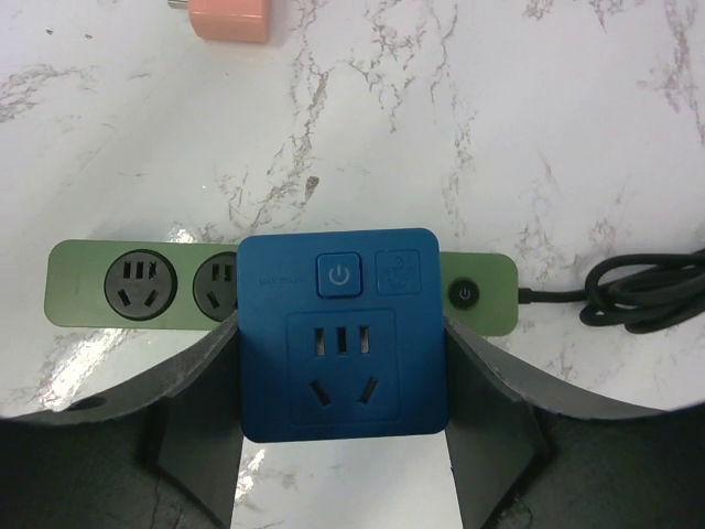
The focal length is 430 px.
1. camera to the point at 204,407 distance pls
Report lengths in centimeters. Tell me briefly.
The point at 204,407 has a depth from the camera of 10.0cm.
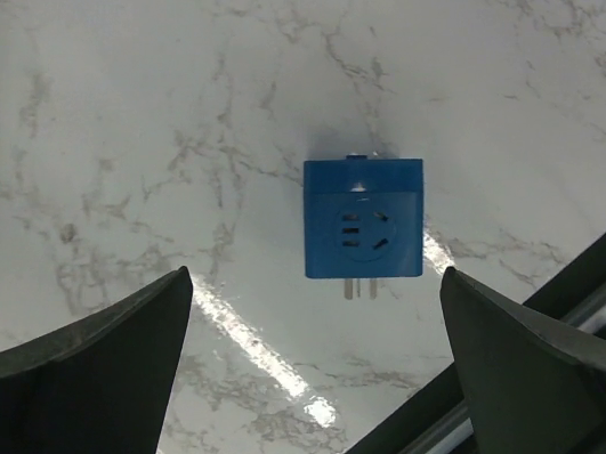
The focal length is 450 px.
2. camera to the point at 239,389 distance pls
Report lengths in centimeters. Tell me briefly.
The point at 239,389 has a depth from the camera of 29.5cm.
